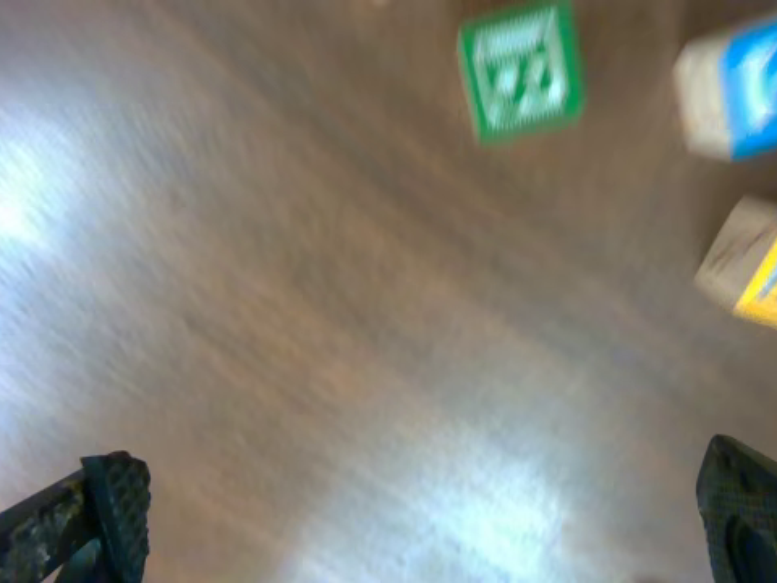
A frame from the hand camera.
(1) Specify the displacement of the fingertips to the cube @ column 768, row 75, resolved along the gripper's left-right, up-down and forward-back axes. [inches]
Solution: right: 3.8 inches / up: 2.5 inches / forward: 3.2 inches
